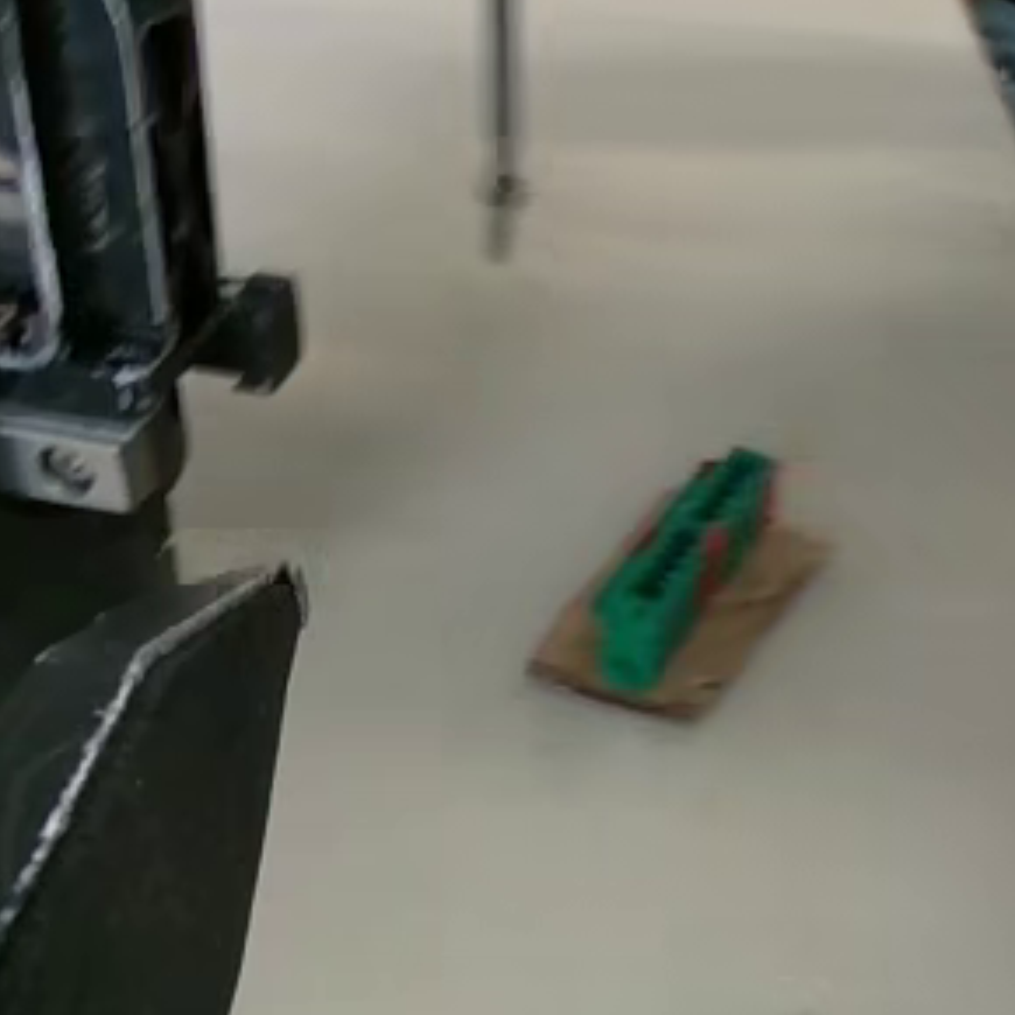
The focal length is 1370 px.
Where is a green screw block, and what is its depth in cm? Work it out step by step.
Position in the image: (715, 519)
Endpoints: (644, 539), (715, 591)
Apparent span = sqrt((715 - 644)**2 + (591 - 539)**2) = 88 px
Physical span ~ 1.3 cm
Distance = focal length * physical span / apparent span = 1370 * 1.3 / 88 = 20.2 cm
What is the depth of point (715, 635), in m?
0.205
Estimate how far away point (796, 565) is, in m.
0.217
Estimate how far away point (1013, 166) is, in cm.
35.9
